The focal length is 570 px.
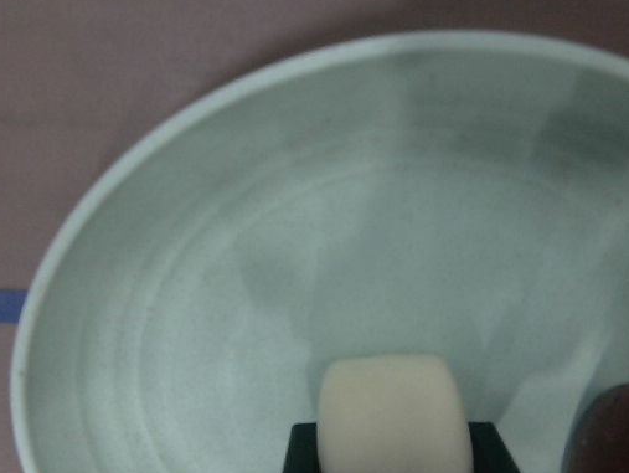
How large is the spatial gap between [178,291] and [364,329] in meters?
0.050

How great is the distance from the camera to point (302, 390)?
0.532ft

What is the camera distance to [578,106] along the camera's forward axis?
11.4 cm

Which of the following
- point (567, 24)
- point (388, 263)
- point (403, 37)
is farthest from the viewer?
point (388, 263)

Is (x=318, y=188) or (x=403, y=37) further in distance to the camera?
(x=318, y=188)

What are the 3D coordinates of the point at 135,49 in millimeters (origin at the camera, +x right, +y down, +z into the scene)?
(-39, -41, 129)

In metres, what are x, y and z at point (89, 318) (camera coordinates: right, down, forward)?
(-0.054, 0.020, 0.141)

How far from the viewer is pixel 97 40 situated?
129 millimetres

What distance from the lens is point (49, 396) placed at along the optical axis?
142 mm

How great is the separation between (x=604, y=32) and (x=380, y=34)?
0.164 ft

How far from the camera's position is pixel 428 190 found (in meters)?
0.137

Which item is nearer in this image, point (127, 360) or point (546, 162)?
point (546, 162)

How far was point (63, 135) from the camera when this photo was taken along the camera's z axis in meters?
0.137

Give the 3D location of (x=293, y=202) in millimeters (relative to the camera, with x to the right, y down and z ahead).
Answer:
(-5, -8, 139)

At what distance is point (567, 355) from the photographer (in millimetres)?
155

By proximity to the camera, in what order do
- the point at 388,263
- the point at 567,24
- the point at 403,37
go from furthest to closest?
1. the point at 388,263
2. the point at 567,24
3. the point at 403,37

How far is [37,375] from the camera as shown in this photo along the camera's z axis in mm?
137

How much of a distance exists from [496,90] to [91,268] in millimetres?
96

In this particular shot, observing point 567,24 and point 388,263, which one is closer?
point 567,24

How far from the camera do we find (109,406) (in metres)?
0.157

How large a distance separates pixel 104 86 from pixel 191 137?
0.034 m

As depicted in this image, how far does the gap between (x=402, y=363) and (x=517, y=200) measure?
5.1 cm

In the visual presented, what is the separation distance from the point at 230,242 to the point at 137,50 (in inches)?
1.89
